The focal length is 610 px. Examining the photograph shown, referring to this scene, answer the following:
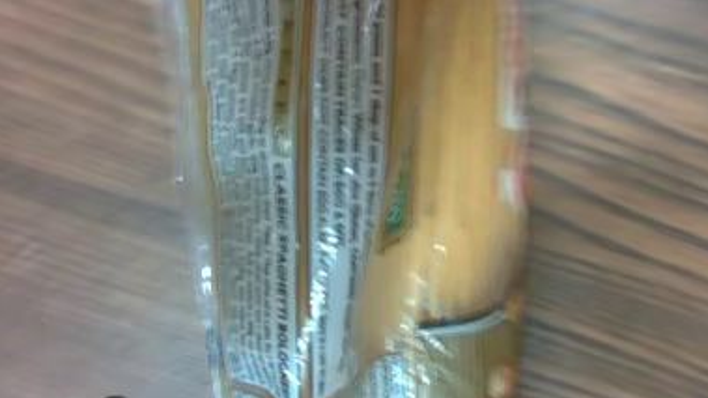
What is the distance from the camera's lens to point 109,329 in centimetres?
18.5

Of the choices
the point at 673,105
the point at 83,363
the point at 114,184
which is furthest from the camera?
the point at 83,363

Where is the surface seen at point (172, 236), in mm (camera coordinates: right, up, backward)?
(-49, -10, -171)

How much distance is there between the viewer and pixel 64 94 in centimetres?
16.0

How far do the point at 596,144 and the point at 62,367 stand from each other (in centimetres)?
17.0

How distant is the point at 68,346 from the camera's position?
19.0 cm

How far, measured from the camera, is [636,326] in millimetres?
161

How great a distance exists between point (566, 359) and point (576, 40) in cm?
8.9

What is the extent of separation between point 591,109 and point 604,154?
0.012 meters

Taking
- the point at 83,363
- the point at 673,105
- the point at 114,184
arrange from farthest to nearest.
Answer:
the point at 83,363 → the point at 114,184 → the point at 673,105

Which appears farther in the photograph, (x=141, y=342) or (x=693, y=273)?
(x=141, y=342)

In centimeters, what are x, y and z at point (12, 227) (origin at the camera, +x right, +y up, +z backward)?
(-9.4, -0.8, -17.6)

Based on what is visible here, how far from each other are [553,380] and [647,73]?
0.090 m

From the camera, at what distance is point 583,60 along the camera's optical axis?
138mm

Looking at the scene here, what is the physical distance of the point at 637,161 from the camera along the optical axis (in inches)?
5.68

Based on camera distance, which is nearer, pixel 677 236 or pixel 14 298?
pixel 677 236

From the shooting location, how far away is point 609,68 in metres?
0.137

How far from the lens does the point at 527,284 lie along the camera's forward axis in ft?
0.527

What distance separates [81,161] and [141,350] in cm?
6.0

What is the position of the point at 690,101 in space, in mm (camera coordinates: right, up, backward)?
(80, 23, -137)

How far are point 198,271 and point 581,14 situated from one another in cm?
12.0

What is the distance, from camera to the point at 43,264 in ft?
0.590
